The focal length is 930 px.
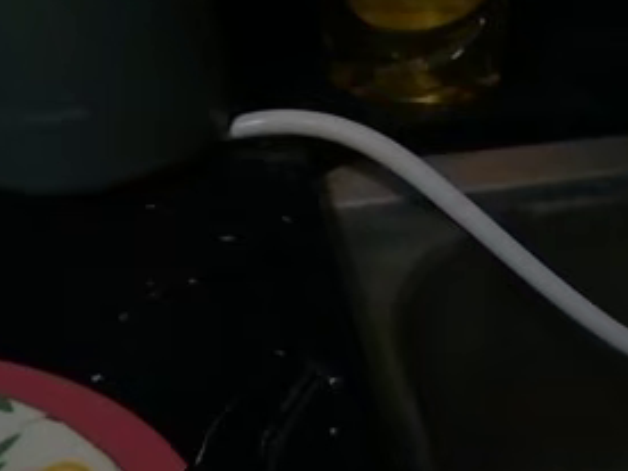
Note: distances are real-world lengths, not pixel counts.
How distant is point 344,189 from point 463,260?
0.188 feet

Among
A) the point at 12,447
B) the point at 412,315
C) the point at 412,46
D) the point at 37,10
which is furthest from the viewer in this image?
the point at 412,46

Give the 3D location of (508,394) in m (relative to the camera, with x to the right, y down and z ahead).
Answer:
(0.089, 0.073, 0.412)

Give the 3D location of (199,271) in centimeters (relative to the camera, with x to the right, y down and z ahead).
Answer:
(-3.6, 1.2, 30.8)

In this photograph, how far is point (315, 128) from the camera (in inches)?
14.80

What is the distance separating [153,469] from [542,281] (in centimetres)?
20.6

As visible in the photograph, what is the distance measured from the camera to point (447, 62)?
406mm

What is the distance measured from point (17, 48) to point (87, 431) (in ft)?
0.479

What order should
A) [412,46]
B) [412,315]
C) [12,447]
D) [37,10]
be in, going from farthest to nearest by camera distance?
[412,46]
[412,315]
[37,10]
[12,447]

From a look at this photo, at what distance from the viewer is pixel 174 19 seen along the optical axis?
0.335 metres

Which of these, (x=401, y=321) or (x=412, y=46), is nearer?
(x=401, y=321)

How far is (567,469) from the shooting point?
45.1 cm

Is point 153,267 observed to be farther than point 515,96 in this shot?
No

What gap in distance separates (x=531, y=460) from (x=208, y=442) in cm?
37.8

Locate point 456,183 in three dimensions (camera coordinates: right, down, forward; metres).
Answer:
(0.060, -0.022, 0.386)

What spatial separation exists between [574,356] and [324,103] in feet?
0.528

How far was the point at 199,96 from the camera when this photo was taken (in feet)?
1.169

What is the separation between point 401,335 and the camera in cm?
34.1

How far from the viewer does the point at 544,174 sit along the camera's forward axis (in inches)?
15.39

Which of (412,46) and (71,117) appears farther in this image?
(412,46)

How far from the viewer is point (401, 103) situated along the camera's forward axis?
41.0cm

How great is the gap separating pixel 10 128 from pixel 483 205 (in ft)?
0.594

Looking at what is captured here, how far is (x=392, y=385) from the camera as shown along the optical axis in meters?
0.289
